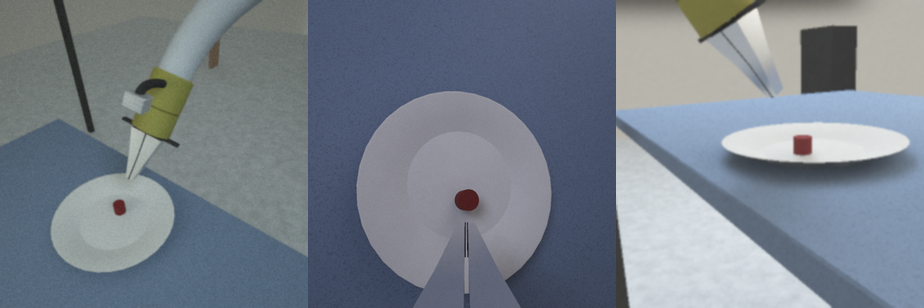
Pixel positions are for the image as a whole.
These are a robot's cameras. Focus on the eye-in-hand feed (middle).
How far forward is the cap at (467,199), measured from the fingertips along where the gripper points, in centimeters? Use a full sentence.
In the gripper's forward direction, the gap from the tips to the cap at (467,199) measures 6 centimeters.
